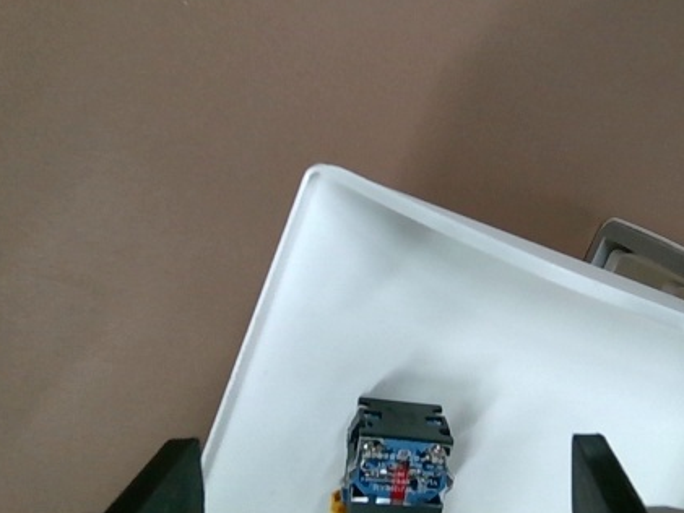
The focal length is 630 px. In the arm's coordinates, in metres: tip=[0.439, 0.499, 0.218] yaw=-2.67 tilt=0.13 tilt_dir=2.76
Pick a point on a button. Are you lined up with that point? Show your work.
Button: pixel (398, 466)
Spot straight below the gripper: (379, 333)
Offset right in the image ≈ 0.005 m
Offset up in the image ≈ -0.036 m
Image right, in the arm's axes = (cos(yaw), sin(yaw)) = (cos(-2.67), sin(-2.67)) = (-0.891, -0.454)
Image up, in the arm's axes = (-sin(yaw), cos(yaw)) = (0.454, -0.891)
Move = offset right × image right + offset up × image up = 0.005 × (-0.891, -0.454) + (-0.036) × (0.454, -0.891) = (-0.021, 0.030) m
New position = tip + move = (0.439, 0.499) + (-0.021, 0.030) = (0.418, 0.529) m
Length of the move = √((-0.021)² + 0.030²) = 0.037 m
Lined up (within 0.02 m)? 0.037 ≥ 0.02, so no
